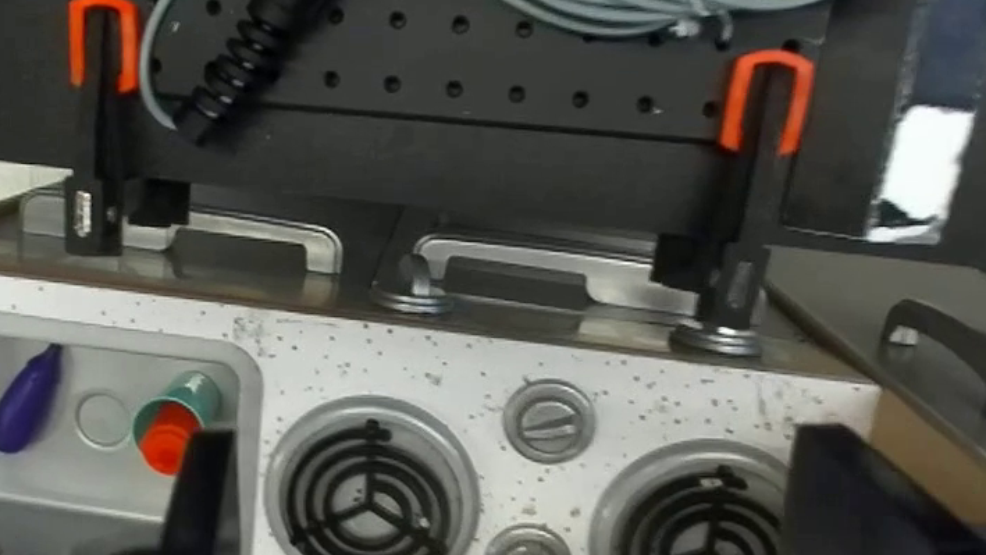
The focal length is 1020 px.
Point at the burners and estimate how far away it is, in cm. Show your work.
Pixel: (372, 502)
Endpoints: (270, 498), (474, 498)
Size in pixels = 474 - 270 = 204 px
Real size: about 12.5 cm
Distance = focal length * real size / size in pixels = 1020 * 12.5 / 204 = 62.5 cm
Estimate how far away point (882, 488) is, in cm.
12.8
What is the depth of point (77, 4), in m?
0.432
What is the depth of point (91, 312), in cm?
63.6
